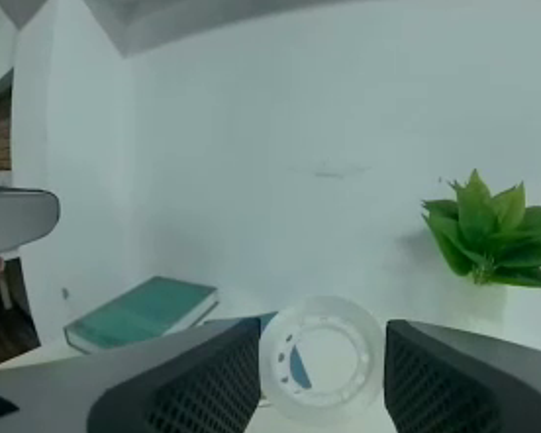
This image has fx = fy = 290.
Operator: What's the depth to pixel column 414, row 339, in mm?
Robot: about 87 mm
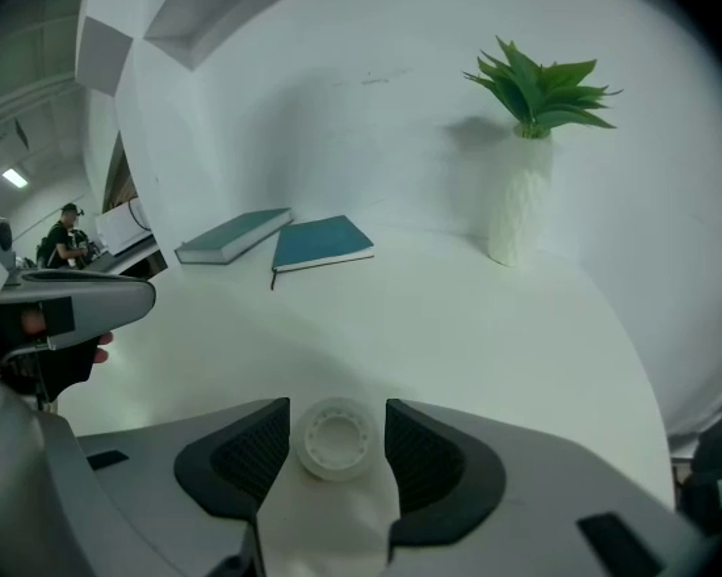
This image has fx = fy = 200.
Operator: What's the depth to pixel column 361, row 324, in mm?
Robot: about 182 mm
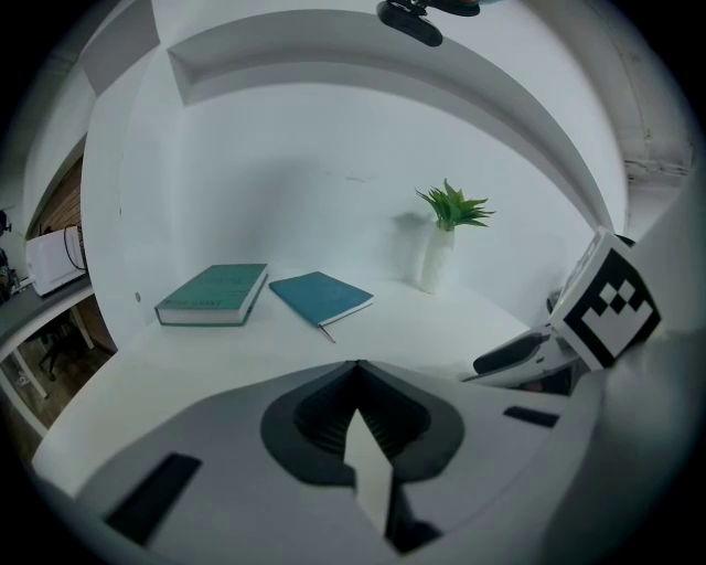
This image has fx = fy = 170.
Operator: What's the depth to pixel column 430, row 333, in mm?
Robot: about 264 mm
